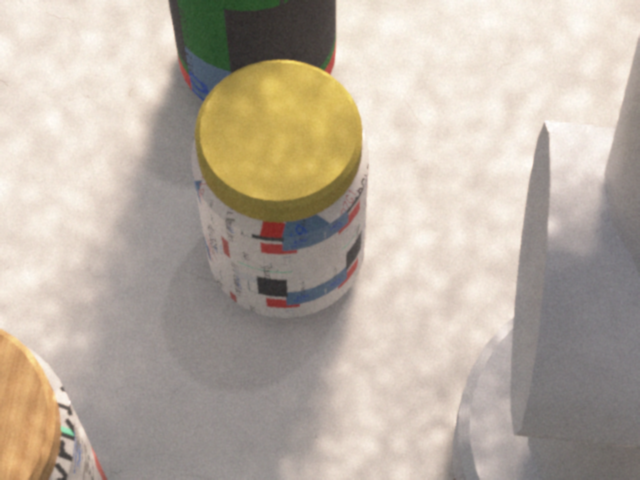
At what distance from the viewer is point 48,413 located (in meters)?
0.47

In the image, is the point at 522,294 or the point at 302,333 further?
the point at 302,333

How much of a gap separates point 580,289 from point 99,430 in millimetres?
256

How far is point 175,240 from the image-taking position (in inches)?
24.65

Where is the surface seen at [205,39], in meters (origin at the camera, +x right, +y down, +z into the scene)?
(-0.044, -0.078, 0.595)

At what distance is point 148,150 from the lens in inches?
25.33

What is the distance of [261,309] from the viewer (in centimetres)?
60.1

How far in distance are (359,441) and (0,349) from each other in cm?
16.8

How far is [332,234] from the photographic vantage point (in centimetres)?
54.9

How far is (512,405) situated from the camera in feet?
1.49

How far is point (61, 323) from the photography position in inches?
24.06

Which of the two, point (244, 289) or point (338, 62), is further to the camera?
point (338, 62)

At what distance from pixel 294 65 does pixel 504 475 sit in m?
0.16

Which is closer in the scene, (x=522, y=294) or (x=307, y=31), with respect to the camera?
(x=522, y=294)

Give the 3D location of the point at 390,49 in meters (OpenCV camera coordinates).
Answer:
(0.030, -0.082, 0.663)

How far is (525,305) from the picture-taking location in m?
0.44

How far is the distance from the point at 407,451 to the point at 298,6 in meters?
0.17

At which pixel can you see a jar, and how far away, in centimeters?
(282, 187), 52.2 centimeters
